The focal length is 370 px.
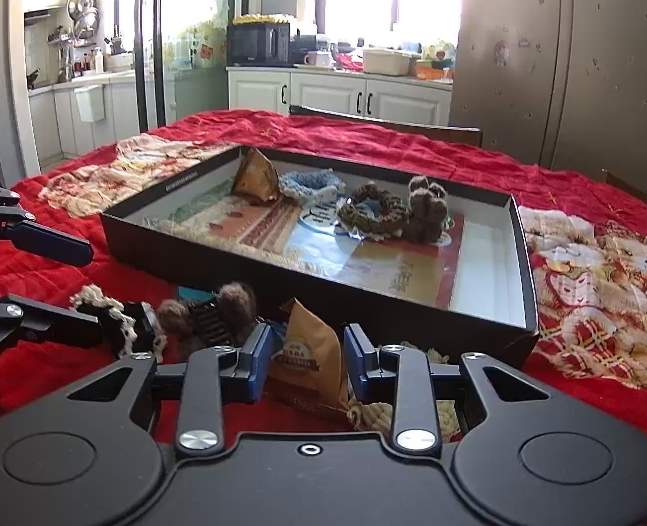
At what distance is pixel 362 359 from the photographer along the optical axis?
0.350 feet

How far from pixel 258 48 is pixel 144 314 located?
2157 millimetres

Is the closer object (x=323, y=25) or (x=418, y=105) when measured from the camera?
(x=418, y=105)

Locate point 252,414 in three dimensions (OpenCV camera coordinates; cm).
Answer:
(-3.4, 7.5, 17.0)

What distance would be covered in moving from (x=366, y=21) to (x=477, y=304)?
233.6 cm

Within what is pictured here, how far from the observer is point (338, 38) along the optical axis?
1.973m

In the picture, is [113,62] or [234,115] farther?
[113,62]

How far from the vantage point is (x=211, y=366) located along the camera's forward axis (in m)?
0.085

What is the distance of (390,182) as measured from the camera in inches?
15.04

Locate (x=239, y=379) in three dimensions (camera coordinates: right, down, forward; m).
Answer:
(-0.021, 0.030, 0.090)

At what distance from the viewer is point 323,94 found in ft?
6.070

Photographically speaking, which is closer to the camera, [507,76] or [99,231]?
[99,231]

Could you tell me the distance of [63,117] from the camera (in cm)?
270.7

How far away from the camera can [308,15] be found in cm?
202.0

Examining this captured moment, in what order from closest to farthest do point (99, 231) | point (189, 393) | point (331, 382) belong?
point (189, 393) < point (331, 382) < point (99, 231)

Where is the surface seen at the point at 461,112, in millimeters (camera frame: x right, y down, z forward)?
(544, -577, 1291)

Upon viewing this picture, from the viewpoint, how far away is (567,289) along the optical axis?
269 mm

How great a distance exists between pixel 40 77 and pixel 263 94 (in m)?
2.894

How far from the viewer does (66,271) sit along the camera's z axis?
0.257 meters

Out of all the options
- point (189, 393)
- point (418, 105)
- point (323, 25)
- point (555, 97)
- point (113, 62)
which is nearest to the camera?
point (189, 393)

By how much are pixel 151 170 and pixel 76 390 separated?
0.460 meters

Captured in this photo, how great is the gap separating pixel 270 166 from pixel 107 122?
2.840m

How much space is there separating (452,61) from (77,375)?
6.552 ft
